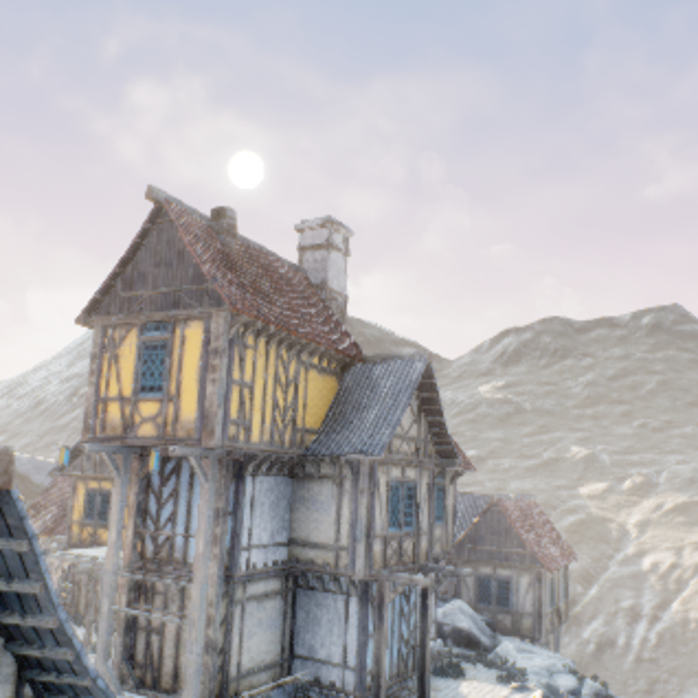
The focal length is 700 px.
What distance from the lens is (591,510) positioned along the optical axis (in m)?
74.1

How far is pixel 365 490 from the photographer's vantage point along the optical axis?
58.6 ft

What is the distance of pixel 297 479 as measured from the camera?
19.0 metres

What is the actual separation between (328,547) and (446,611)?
41.5 feet

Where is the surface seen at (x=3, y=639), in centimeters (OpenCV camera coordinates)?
(-318, 269, 625)

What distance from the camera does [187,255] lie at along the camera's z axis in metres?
16.6

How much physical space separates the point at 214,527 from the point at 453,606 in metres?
15.5

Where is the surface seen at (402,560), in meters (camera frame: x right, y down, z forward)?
(1.44, 5.91, 19.24)

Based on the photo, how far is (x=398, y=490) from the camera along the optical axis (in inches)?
760

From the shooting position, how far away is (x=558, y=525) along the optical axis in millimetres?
71496

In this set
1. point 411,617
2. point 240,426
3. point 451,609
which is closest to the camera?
point 240,426

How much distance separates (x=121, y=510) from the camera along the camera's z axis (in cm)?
1725

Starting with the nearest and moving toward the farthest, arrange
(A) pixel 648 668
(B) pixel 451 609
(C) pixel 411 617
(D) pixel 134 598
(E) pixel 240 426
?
(E) pixel 240 426 < (D) pixel 134 598 < (C) pixel 411 617 < (B) pixel 451 609 < (A) pixel 648 668

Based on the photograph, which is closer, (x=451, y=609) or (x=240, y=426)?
(x=240, y=426)

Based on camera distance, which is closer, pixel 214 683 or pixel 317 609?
pixel 214 683

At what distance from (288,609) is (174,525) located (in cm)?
391

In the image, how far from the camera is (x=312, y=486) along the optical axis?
18.7 meters

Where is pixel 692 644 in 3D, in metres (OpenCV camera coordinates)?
(24.69, 21.56, 51.18)

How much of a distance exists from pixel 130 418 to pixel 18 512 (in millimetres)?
11255

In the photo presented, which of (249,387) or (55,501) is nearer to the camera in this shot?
(249,387)

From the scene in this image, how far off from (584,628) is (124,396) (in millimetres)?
48877

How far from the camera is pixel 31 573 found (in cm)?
567

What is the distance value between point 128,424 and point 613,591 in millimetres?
53386
